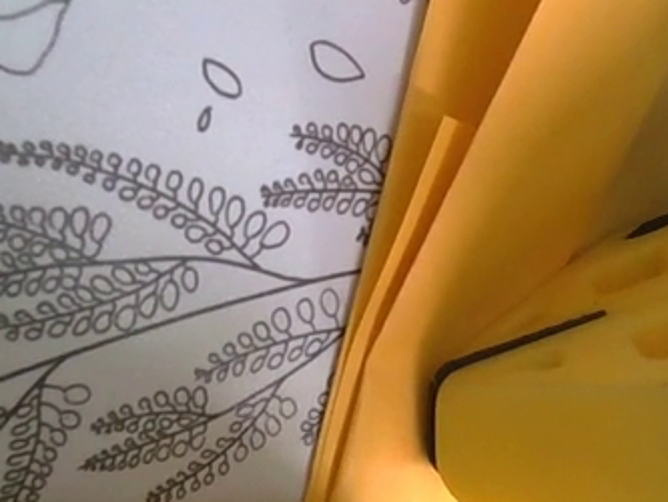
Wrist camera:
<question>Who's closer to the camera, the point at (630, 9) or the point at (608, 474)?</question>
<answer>The point at (608, 474).</answer>
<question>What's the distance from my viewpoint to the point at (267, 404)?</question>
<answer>About 8.1 centimeters.</answer>
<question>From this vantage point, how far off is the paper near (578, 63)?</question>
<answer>About 9.6 centimeters.</answer>
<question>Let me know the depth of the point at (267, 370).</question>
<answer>About 8.1 centimeters.</answer>
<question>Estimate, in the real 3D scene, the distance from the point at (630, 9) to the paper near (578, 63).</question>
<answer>About 1.1 centimeters.</answer>
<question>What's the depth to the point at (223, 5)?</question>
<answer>About 7.1 centimeters.</answer>
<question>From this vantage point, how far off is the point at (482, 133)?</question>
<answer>About 9.0 centimeters.</answer>
